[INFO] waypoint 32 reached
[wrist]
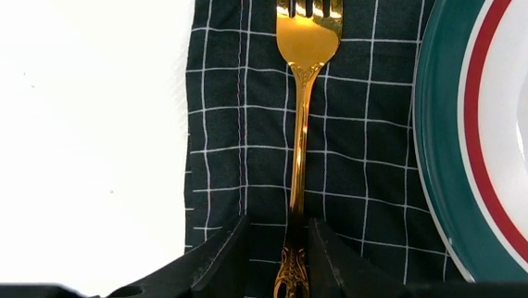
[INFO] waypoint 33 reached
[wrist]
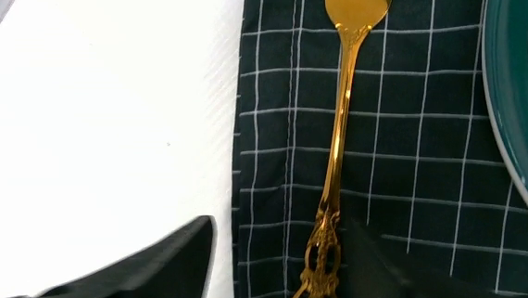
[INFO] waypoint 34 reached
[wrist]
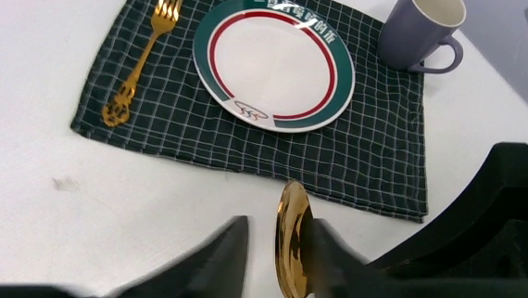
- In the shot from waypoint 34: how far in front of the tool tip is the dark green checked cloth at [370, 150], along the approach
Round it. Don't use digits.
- Twenty-four centimetres.
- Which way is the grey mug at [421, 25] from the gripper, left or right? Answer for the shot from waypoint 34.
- Right.
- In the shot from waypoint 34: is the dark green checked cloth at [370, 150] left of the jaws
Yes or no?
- No.
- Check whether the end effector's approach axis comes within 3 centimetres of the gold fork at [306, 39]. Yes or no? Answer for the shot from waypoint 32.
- No.
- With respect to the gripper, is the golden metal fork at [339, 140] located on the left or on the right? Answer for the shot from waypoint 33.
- Right.
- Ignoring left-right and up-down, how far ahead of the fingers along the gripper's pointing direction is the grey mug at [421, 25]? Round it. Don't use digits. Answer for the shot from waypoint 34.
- Thirty-four centimetres.
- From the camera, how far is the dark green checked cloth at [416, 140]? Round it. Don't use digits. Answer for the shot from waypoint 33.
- Fourteen centimetres.
